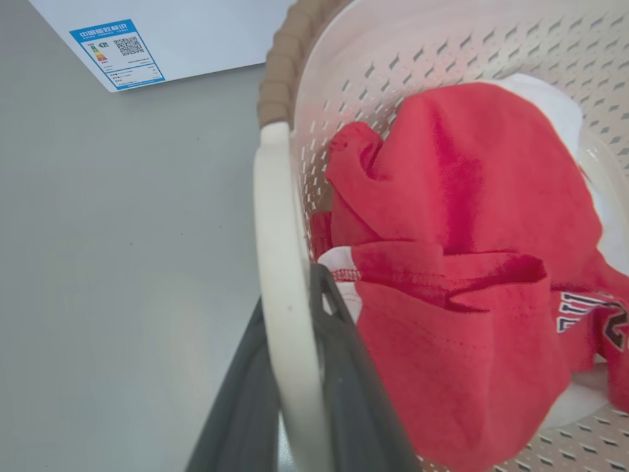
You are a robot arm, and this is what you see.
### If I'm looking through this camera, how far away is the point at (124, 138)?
40 cm from the camera.

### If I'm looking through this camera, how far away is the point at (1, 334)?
36 cm from the camera.

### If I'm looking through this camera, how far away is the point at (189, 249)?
40 cm from the camera.

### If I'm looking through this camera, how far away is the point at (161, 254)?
39 cm from the camera.

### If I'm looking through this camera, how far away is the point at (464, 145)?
15 cm from the camera.

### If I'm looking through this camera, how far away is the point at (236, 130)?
41 cm from the camera.

